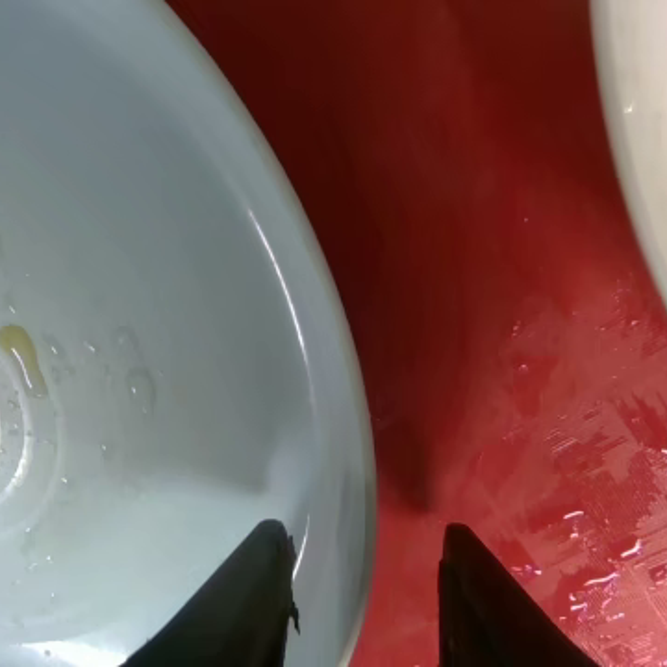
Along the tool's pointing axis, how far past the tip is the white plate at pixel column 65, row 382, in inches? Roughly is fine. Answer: 1 inch
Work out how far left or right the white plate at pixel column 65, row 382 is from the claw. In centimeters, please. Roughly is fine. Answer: left by 5 centimeters
